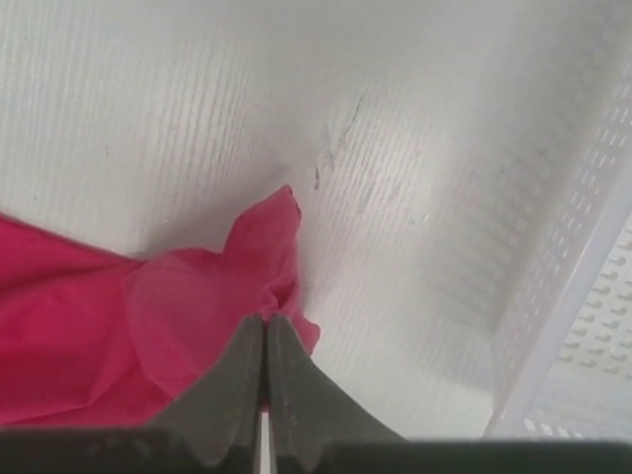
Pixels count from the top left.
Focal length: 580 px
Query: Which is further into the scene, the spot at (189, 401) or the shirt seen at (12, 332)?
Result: the shirt seen at (12, 332)
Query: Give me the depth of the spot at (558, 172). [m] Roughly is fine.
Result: 0.34 m
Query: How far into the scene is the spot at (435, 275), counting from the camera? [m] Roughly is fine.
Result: 0.35 m
